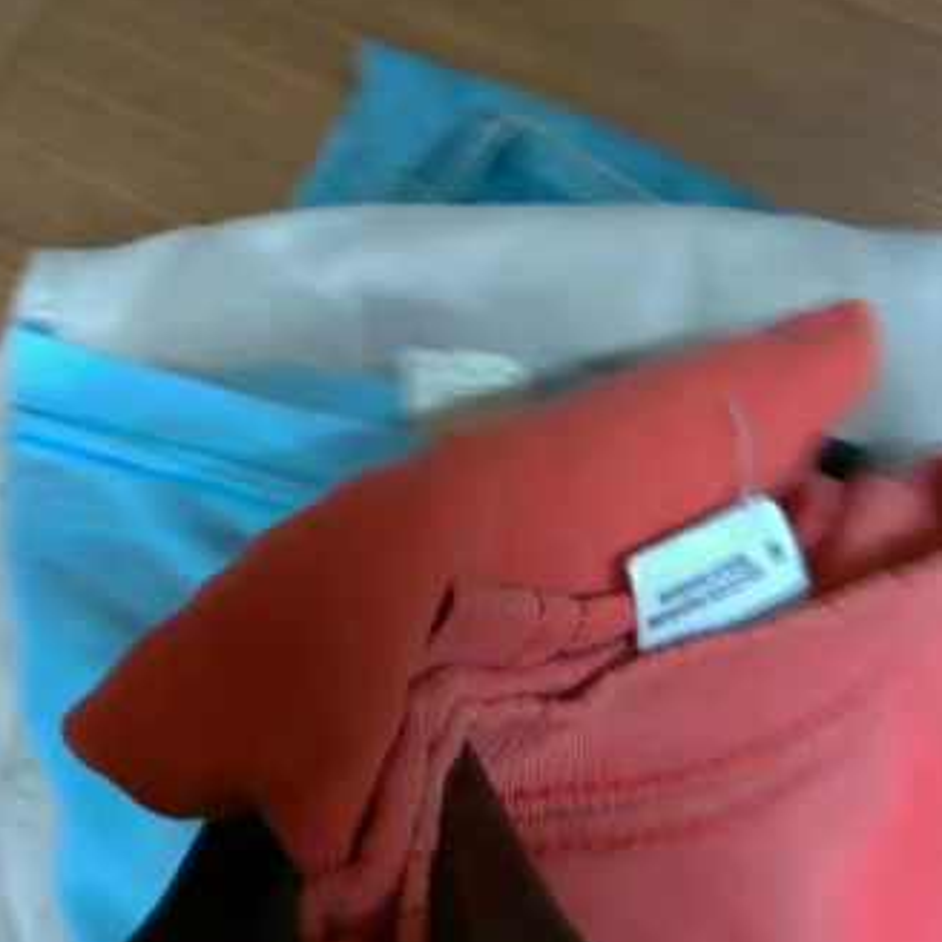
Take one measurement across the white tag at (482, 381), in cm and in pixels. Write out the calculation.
Physical size ≈ 3.2 cm
Edges: (403, 381), (529, 381)
Size in pixels = 529 - 403 = 126 px
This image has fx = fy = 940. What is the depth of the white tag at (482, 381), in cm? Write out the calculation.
Depth = focal length · physical size / size in pixels = 940 · 3.2 / 126 = 23.9 cm
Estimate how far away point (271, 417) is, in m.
0.23
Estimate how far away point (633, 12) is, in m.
0.35
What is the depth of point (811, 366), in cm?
20.4
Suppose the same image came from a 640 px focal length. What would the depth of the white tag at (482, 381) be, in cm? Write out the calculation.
Depth = focal length · physical size / size in pixels = 640 · 3.2 / 126 = 16.3 cm
